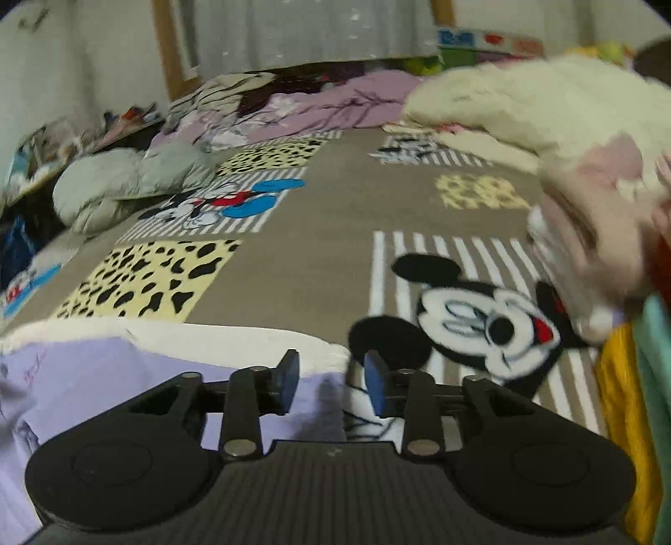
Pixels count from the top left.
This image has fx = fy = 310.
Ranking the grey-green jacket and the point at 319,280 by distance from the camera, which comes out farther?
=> grey-green jacket
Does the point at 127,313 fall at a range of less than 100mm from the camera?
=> no
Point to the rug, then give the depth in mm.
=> 318,235, 392mm
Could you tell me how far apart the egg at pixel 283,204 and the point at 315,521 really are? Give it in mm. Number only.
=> not in this picture
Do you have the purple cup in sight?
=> no
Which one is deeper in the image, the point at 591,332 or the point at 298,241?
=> point at 298,241
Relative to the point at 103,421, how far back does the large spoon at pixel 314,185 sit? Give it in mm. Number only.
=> not in this picture
